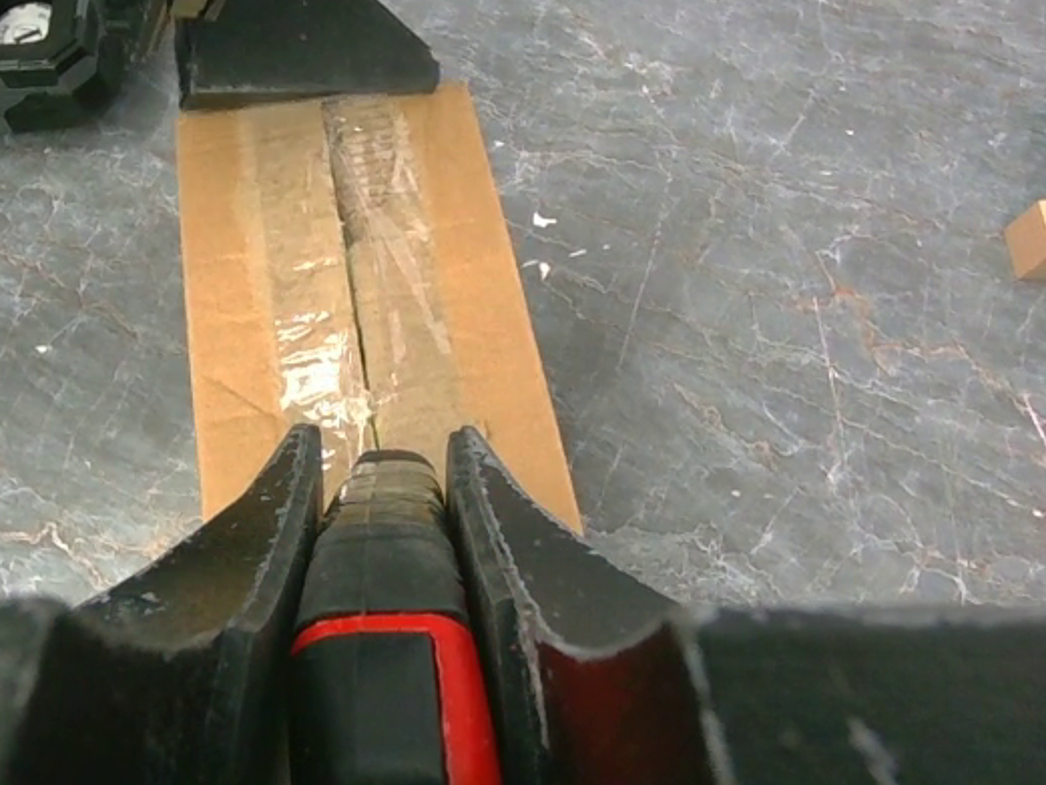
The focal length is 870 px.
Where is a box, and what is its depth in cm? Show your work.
Location: (358, 332)
Endpoints: (190, 344), (525, 305)
Size in pixels = √((525 − 190)² + (344 − 305)²) = 337 px
Actual size ≈ 9.5 cm
Distance from the camera = focal length × actual size ÷ size in pixels = 870 × 9.5 ÷ 337 = 24.5 cm
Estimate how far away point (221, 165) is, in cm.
26.5
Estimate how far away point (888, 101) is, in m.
0.414
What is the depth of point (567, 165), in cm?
40.5
